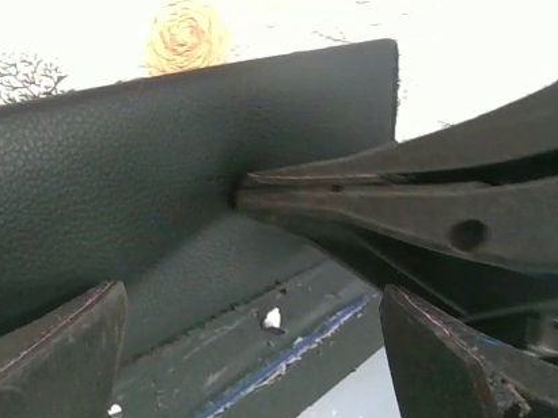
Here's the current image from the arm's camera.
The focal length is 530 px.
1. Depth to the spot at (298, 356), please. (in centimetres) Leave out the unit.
30
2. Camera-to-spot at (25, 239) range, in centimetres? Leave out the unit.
15
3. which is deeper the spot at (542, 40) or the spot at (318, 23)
spot at (542, 40)
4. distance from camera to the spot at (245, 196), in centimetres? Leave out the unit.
18
